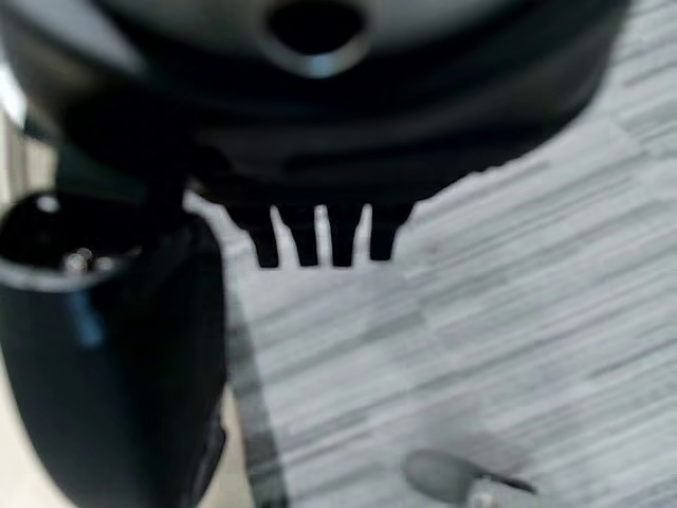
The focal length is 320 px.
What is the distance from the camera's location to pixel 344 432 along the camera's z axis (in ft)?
2.02

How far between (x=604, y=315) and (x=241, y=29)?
0.76 m

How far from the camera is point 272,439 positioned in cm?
64.2

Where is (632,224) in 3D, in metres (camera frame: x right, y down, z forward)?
(0.592, -0.081, 0.639)

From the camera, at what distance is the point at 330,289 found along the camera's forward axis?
0.70 m

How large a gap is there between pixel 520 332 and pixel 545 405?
130 mm

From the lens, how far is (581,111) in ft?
0.21

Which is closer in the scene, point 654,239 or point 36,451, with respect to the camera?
point 36,451

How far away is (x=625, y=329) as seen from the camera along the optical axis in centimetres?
58.0

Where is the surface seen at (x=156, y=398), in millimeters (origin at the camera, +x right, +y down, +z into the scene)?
(-39, 29, 69)

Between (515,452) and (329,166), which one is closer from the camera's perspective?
(329,166)

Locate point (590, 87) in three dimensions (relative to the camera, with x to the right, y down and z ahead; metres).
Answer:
(0.047, -0.033, 0.059)

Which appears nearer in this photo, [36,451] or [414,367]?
[36,451]

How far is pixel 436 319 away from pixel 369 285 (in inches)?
6.00

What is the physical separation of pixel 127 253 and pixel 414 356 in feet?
2.06

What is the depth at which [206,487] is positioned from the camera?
0.343 feet

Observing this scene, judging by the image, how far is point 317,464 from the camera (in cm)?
61.4

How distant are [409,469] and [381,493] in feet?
0.22

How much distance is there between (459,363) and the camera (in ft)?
2.01

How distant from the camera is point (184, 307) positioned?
0.232ft

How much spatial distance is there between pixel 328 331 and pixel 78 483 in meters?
0.62
